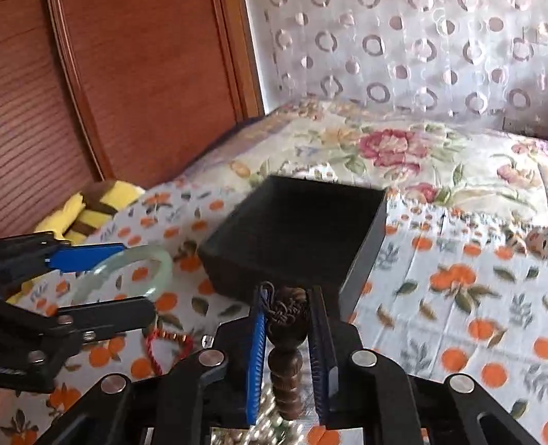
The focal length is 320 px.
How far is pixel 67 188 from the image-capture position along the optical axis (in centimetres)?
81.4

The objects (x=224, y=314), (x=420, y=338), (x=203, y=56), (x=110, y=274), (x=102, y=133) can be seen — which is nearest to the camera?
(x=420, y=338)

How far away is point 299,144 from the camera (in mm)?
1131

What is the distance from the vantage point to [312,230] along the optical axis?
324 millimetres

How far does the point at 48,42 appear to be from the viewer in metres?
0.626

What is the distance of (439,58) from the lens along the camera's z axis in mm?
1538

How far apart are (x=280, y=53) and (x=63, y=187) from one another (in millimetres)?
1809

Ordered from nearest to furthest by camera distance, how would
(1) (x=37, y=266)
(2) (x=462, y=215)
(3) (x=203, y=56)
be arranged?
(1) (x=37, y=266)
(2) (x=462, y=215)
(3) (x=203, y=56)

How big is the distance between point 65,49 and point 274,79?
1.765 metres

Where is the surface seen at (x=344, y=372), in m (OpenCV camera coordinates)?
(0.019, 0.040, 0.077)

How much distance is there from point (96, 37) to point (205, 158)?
1.812ft

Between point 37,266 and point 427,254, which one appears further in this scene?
point 427,254

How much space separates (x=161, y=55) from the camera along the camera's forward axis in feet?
3.140

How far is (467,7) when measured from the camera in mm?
1247

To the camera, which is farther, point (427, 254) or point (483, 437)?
point (427, 254)

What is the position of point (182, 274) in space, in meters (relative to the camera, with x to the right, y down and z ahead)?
(-0.096, 0.054, 0.322)

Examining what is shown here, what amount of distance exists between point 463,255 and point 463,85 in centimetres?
182.7

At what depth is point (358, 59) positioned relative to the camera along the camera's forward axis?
71.67 inches

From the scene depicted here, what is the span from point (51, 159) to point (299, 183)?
2.657 feet

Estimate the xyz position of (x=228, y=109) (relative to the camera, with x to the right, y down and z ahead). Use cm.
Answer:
(-20.3, -49.4, 132.3)

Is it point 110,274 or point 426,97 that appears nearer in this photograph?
point 110,274

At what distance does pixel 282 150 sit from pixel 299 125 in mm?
214

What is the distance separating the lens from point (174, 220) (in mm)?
406
